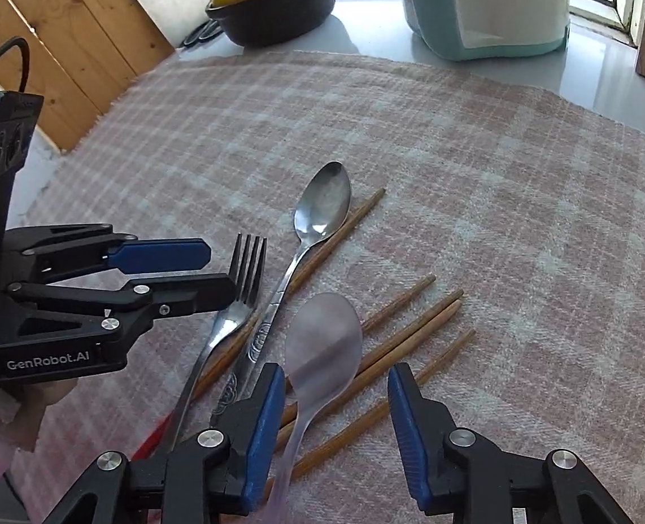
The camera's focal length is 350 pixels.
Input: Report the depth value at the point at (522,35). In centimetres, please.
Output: Close to 20.7 centimetres.
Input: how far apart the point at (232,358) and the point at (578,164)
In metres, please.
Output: Roughly 0.233 metres.
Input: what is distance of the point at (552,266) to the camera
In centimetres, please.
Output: 14.6 centimetres from the camera.
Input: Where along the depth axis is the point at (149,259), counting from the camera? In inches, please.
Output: Depth: 6.9 inches.
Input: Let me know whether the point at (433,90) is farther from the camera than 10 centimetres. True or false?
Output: true
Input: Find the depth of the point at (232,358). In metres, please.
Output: I'd say 0.175 metres.
